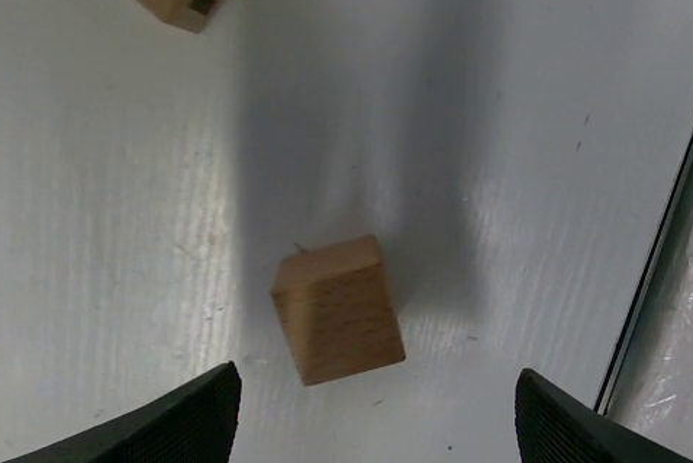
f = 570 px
the block located at 332,299 width - 3.0 centimetres
